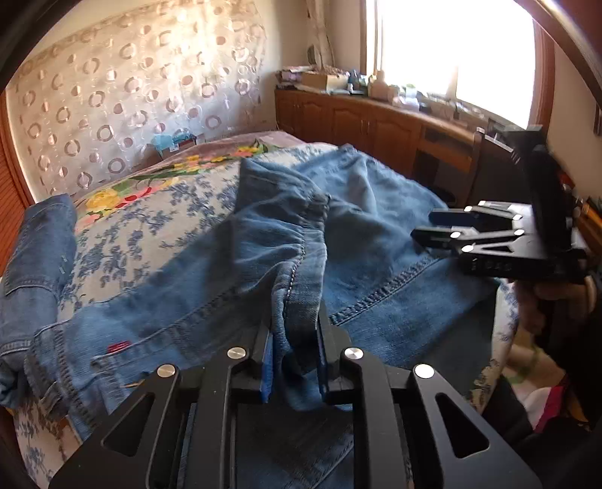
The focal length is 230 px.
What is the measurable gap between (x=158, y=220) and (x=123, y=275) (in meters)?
0.092

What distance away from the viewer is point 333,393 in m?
0.063

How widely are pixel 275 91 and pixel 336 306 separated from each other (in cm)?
218.8

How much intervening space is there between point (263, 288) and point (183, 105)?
1.951 m

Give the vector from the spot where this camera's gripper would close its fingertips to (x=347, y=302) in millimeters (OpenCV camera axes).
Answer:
(34, -2, 14)

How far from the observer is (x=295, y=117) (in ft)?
5.627

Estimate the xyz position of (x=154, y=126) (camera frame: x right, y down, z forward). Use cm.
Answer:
(-110.7, -98.8, 137.8)

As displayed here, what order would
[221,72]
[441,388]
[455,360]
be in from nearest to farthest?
1. [441,388]
2. [455,360]
3. [221,72]

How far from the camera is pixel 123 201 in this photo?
2.479ft

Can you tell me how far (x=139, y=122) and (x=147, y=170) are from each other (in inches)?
30.69

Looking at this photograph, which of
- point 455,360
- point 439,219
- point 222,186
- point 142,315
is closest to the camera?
point 455,360

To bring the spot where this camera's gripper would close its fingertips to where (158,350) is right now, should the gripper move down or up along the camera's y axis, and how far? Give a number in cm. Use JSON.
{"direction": "down", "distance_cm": 3.1}

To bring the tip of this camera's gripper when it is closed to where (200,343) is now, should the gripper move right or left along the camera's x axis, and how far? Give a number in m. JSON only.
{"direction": "left", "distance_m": 0.061}

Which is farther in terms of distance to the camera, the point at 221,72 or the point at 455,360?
the point at 221,72

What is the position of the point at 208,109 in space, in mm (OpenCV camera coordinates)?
(-715, -1168, 1542)

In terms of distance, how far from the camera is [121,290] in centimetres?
18.7

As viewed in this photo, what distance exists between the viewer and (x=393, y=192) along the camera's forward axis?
0.295 metres

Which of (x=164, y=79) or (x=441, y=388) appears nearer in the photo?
(x=441, y=388)

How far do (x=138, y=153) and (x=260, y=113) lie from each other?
1.116m

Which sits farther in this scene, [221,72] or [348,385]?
[221,72]

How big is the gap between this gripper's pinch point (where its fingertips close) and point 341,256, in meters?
0.061

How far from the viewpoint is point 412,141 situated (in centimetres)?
105.5

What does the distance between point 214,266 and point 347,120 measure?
5.004 feet

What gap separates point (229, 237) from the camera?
199 mm

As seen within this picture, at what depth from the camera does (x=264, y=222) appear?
0.163 metres

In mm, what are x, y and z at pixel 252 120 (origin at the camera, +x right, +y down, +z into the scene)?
(-381, -1166, 1802)

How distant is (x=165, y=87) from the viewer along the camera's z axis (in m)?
1.228
